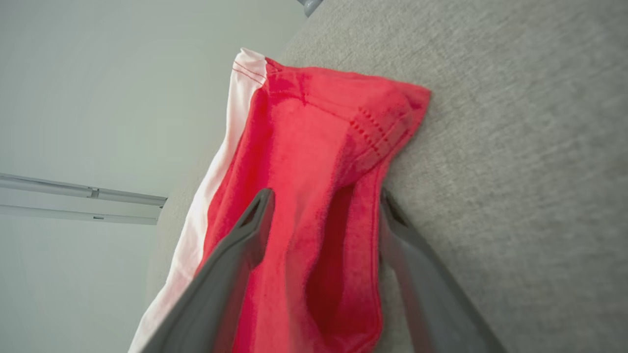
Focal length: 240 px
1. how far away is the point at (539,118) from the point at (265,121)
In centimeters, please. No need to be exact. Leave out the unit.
14
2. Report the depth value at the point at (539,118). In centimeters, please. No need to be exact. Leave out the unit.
7
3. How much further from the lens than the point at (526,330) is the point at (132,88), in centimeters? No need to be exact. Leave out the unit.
53
